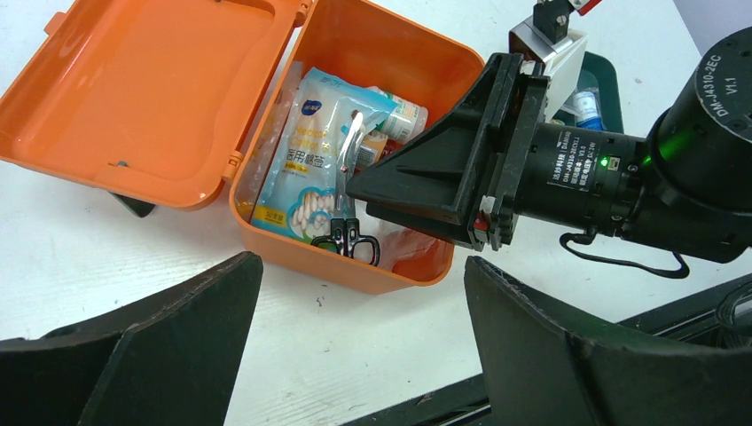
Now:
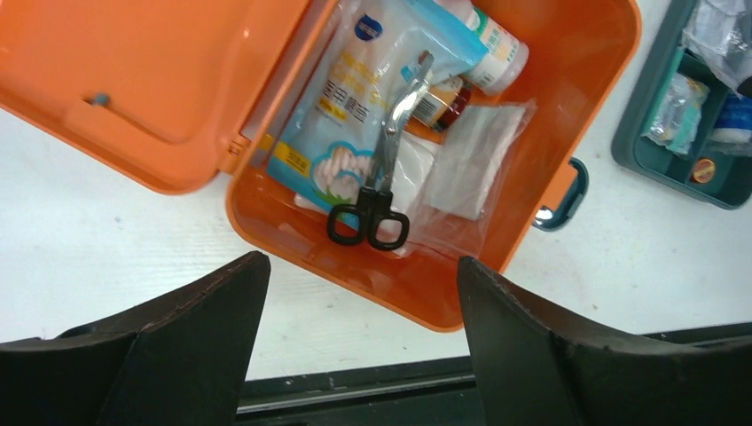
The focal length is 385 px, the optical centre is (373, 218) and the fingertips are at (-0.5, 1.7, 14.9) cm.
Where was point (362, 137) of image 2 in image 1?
[323, 179]
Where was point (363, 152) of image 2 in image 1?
[327, 190]
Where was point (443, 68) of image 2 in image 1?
[371, 120]
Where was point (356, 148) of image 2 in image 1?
[321, 189]
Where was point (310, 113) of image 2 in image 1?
[279, 175]
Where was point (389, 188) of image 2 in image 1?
[354, 215]
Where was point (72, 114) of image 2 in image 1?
[100, 174]
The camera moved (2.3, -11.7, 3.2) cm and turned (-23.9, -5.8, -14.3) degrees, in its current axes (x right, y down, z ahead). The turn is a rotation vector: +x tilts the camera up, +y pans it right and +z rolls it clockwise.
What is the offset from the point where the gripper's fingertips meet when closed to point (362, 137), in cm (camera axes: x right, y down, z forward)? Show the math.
Match in image 1: (323, 179)
Lens distortion: small
Corrected for the turn = (323, 179) rotated by (23.9, 5.8, 14.3) degrees = (393, -7)
Parallax in y = -7 - 137 = -144 px
Pixels from centre = -7 - 218 = -225 px
Depth = (focal length * move down - pixels from centre * move ahead) / parallax = (385 * (-11.7) - (-225) * 3.2) / (-144) = (-4504.5 - (-720)) / (-144) = -3784.5 / (-144) = 26.3 cm
Right of the camera = (x - centre x) * depth / focal length = (362 - 373) * 26.3 / 385 = -0.8 cm
Down from the camera = (y - centre y) * depth / focal length = (137 - 218) * 26.3 / 385 = -5.5 cm
Offset = (right, down, depth) - fingertips = (-0.8, -5.5, 26.3) - (-0.5, 1.7, 14.9) = (-0.3, -7.2, 11.4) cm
Between the fingers? no
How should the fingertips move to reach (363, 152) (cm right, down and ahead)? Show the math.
Match in image 1: (327, 190)
Lens distortion: small
Corrected for the turn = (327, 190) rotated by (23.9, 5.8, 14.3) degrees = (394, 8)
Parallax in y = 8 - 152 = -144 px
Pixels from centre = 8 - 218 = -210 px
Depth = (focal length * move down - pixels from centre * move ahead) / parallax = (385 * (-11.7) - (-210) * 3.2) / (-144) = (-4504.5 - (-672)) / (-144) = -3832.5 / (-144) = 26.6 cm
Right of the camera = (x - centre x) * depth / focal length = (363 - 373) * 26.6 / 385 = -0.7 cm
Down from the camera = (y - centre y) * depth / focal length = (152 - 218) * 26.6 / 385 = -4.6 cm
Offset = (right, down, depth) - fingertips = (-0.7, -4.6, 26.6) - (-0.5, 1.7, 14.9) = (-0.2, -6.3, 11.7) cm
Between the fingers? no
